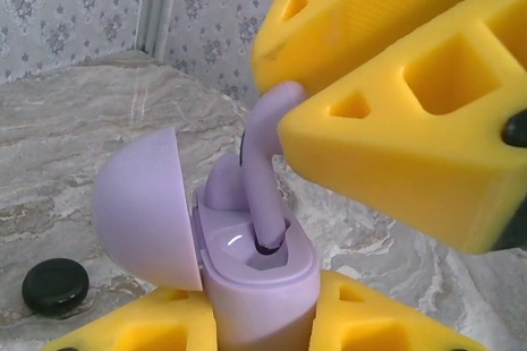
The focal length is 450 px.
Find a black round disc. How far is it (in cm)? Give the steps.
Location: (57, 283)
Edges: (43, 261), (68, 312)
Size in the image = √((68 - 43)² + (312 - 261)²) = 57 px
Actual size ≈ 4.7 cm
Distance from the camera = focal length · actual size / size in the image = 450 · 4.7 / 57 = 37.1 cm
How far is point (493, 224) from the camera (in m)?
0.065
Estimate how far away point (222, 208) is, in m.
0.089
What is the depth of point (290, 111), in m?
0.075
